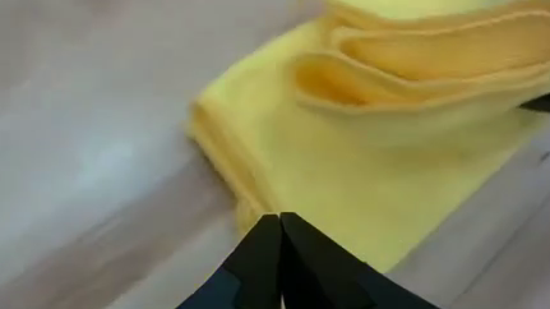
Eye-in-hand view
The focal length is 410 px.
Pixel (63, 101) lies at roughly 6.4 in from the camera.
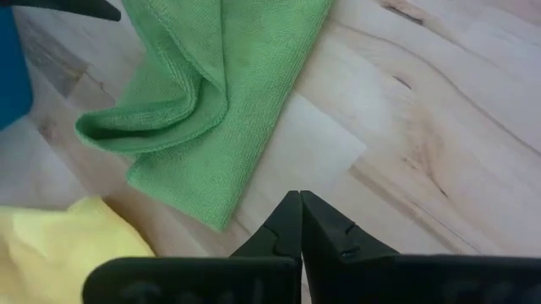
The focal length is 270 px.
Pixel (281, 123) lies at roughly 7.6 in from the camera.
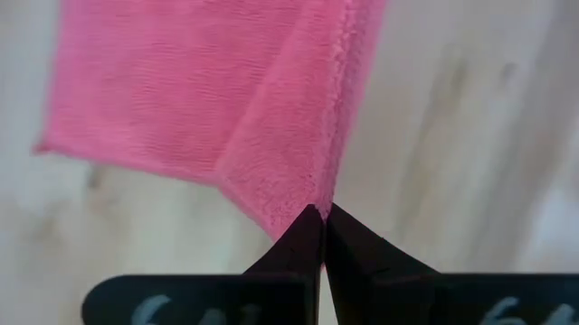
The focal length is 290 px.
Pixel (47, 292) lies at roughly 6.8 in from the camera.
